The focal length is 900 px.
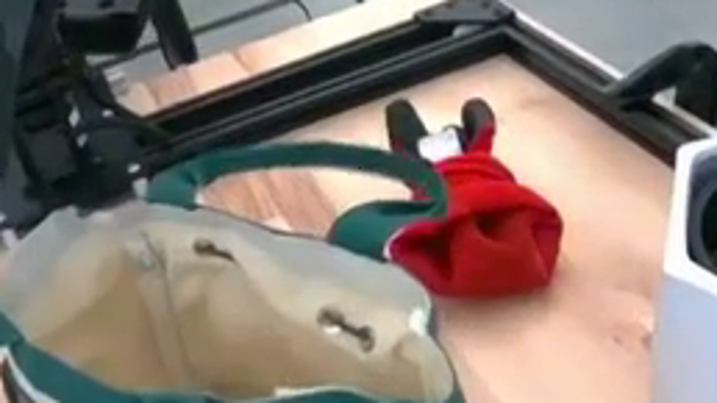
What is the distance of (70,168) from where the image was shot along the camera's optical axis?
2.202ft

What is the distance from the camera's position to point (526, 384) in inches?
18.77

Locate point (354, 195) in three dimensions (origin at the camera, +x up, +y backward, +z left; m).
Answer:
(0.003, -0.641, 0.006)

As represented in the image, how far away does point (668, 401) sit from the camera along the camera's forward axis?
1.234 ft

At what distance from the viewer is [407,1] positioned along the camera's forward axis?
2.872ft

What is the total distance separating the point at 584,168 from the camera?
62.4 centimetres

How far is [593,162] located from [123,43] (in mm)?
351

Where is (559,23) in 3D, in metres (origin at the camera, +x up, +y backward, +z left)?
(0.491, -2.766, -0.544)

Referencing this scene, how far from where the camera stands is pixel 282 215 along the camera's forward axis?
24.89 inches

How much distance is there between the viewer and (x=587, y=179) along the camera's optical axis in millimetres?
615

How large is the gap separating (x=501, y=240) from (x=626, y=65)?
2115 mm

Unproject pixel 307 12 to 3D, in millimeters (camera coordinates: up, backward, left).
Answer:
(628, -3130, 188)

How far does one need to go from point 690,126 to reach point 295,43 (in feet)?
1.17

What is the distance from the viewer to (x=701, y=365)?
0.34 m

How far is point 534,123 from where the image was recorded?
678mm

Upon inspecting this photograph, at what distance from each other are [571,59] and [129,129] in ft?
1.10
